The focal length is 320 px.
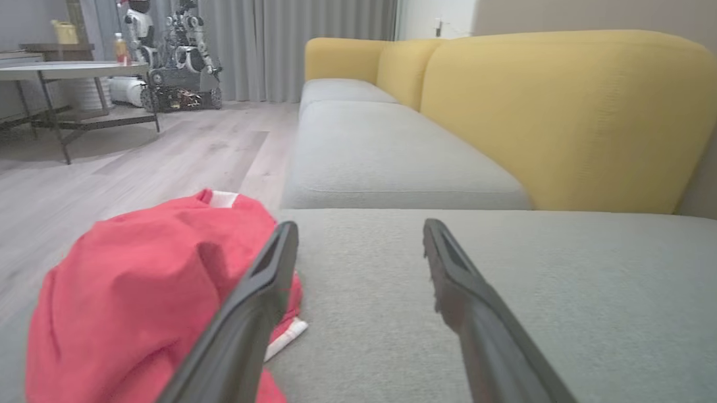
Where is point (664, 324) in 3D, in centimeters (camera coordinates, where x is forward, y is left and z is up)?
(28.7, -28.7, -11.6)

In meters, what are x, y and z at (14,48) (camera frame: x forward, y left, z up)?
(2.114, 2.422, 1.080)

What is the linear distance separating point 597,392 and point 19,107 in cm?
286.6

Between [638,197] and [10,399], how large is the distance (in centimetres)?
98.5

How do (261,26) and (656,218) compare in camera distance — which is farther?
(261,26)

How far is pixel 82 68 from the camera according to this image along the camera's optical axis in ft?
5.005

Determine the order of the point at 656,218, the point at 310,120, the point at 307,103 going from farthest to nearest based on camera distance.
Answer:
the point at 307,103
the point at 310,120
the point at 656,218

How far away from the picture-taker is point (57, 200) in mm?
1239

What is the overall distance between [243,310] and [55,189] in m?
1.777

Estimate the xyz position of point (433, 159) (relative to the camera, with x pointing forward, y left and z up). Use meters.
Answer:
(0.782, -0.183, 0.103)

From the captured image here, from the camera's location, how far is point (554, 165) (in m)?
0.712

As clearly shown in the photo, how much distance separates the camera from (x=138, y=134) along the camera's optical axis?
2121 millimetres

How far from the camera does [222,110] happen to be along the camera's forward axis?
296.7cm

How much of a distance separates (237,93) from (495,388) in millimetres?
3900

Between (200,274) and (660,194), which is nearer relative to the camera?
(200,274)

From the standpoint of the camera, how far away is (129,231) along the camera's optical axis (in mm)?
227

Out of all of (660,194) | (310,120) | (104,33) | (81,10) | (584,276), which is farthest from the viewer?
(104,33)

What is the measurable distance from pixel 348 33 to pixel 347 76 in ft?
3.193

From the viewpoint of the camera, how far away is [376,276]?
0.336 metres

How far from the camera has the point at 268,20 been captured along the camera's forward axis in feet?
10.753

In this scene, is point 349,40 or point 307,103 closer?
point 307,103

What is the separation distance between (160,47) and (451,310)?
12.530 feet

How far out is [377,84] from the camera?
274.4cm
